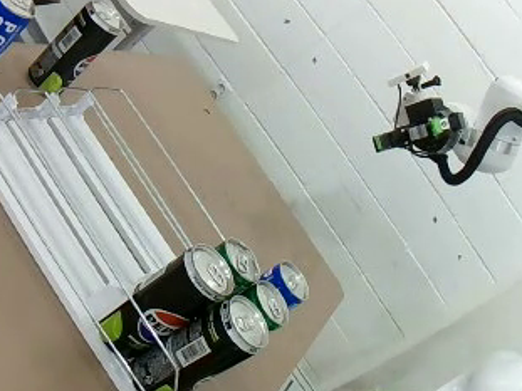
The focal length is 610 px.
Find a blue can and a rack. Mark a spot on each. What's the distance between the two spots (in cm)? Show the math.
Blue can: pixel (289, 281), depth ≈ 67.0 cm
Rack: pixel (79, 218), depth ≈ 67.0 cm
Difference in the image plane ≈ 24.4 cm
Depth difference = 67.0 - 67.0 = 0.0 cm
Total distance = sqrt(difference in the image plane^2 + depth difference^2) = sqrt(24.4^2 + 0.0^2) = 24.4 cm
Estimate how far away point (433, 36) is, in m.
1.900
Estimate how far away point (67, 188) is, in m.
0.682
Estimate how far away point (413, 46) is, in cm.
193.6
